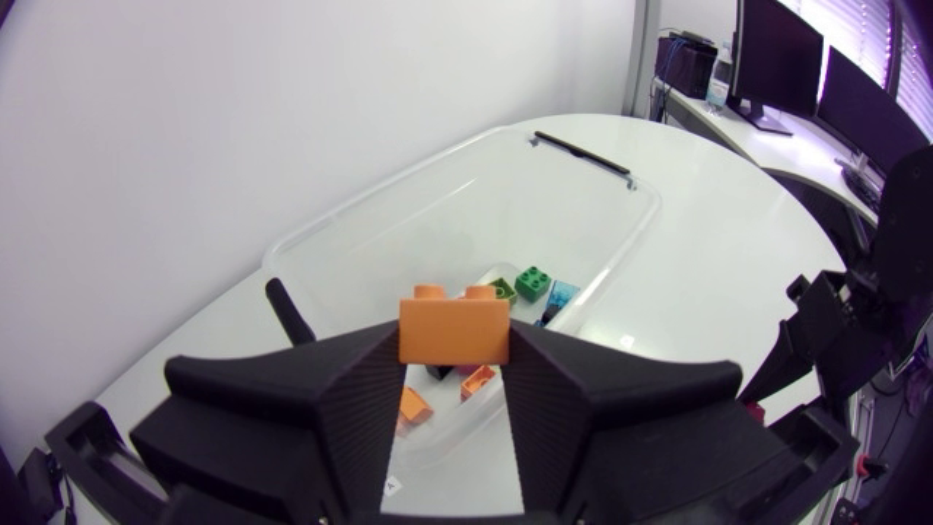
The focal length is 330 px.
The span of the orange brick near (x=452, y=328) along its longest direction is 32 millimeters.
The orange brick near (x=452, y=328) is approximately 20 millimeters in width.
The Euclidean distance from the small green plastic duplo brick near (x=532, y=283) to the orange brick near (x=452, y=328) measures 293 millimeters.
Measured from the camera, the small green plastic duplo brick near (x=532, y=283) is 370 millimeters away.
